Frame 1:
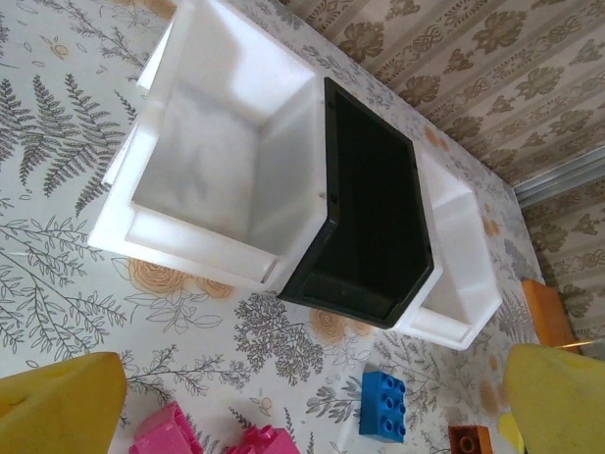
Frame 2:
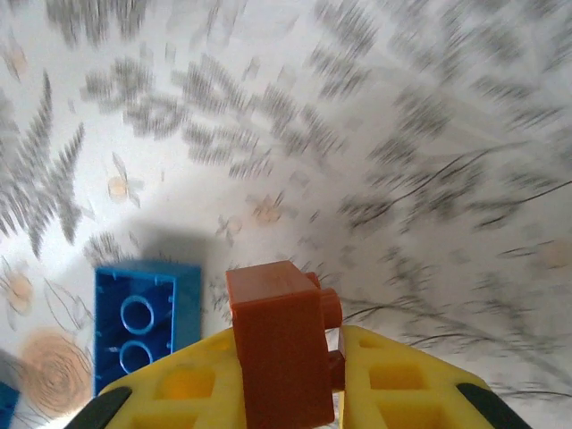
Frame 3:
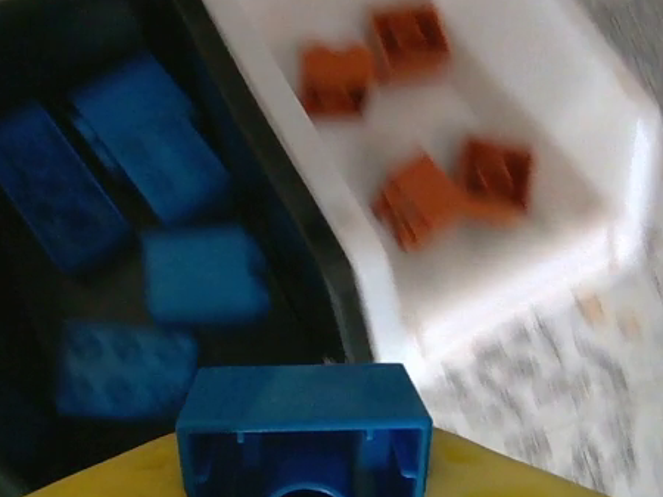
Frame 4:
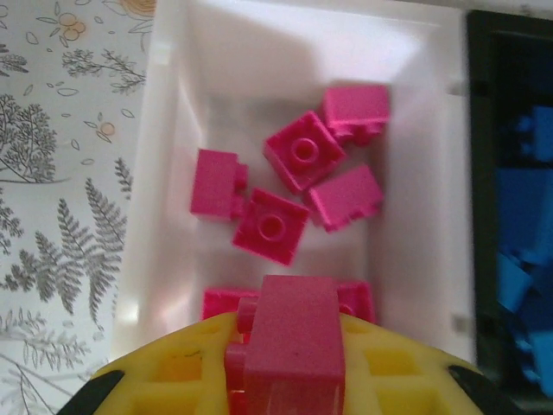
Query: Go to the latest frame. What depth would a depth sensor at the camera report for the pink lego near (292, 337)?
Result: 7.1 cm
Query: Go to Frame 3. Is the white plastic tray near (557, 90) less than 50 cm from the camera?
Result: yes
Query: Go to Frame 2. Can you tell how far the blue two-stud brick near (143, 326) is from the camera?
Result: 12.1 cm
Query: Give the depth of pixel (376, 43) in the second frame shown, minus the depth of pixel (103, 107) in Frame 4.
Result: -7.4 cm
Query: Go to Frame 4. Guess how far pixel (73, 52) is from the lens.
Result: 19.6 cm
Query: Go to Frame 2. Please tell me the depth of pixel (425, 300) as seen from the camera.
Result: 12.1 cm
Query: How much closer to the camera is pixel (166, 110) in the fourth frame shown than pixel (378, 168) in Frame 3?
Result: 14.6 cm
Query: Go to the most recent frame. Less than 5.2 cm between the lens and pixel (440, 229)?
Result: no
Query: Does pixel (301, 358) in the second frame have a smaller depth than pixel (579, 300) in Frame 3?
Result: yes
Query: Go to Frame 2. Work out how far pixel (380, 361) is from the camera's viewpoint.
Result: 7.1 cm
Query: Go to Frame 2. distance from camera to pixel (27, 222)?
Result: 15.3 cm
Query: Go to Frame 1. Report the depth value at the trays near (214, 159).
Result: 30.5 cm
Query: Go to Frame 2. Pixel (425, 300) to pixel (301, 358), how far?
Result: 6.4 cm
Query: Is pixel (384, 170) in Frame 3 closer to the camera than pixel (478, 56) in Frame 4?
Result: no
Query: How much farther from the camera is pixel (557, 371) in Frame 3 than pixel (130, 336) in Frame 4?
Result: 14.6 cm
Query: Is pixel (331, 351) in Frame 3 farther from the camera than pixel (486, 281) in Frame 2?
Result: yes
